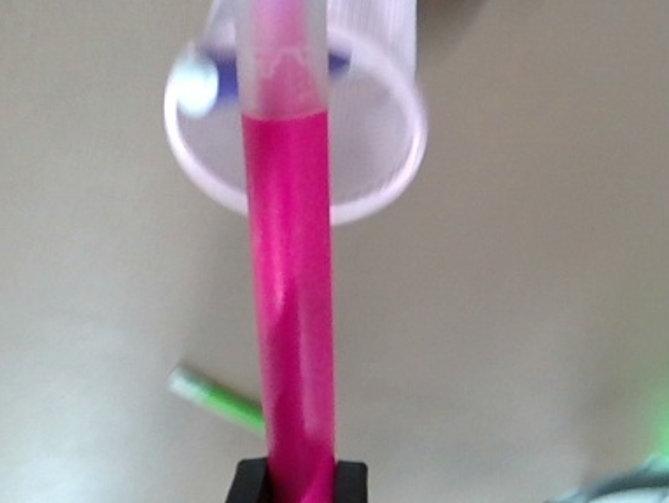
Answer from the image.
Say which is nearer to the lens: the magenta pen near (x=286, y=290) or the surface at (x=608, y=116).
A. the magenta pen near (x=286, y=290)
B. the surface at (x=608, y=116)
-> A
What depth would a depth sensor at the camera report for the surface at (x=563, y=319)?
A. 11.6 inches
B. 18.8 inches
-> B
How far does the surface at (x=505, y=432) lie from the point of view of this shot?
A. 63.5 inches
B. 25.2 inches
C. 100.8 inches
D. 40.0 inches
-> B
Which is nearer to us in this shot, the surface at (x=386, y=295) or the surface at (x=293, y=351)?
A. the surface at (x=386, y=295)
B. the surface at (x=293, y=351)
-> B
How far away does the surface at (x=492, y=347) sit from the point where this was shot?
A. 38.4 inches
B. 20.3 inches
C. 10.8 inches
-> B
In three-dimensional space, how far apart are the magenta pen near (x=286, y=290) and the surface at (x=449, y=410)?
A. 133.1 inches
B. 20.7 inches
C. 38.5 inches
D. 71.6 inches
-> B
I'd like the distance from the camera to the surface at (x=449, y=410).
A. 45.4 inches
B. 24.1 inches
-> B
